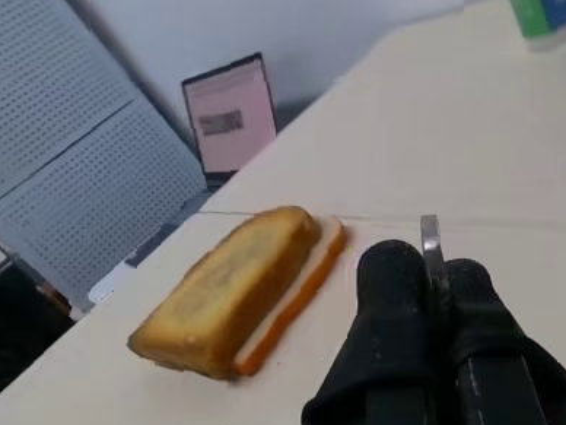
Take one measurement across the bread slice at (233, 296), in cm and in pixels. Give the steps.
True span ≈ 14.2 cm
Endpoints: (171, 367), (307, 213)
Apparent span = √((307 − 171)² + (367 − 213)²) = 205 px
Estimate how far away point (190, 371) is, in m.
0.399
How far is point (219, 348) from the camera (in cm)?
35.1
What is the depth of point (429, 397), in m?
0.064
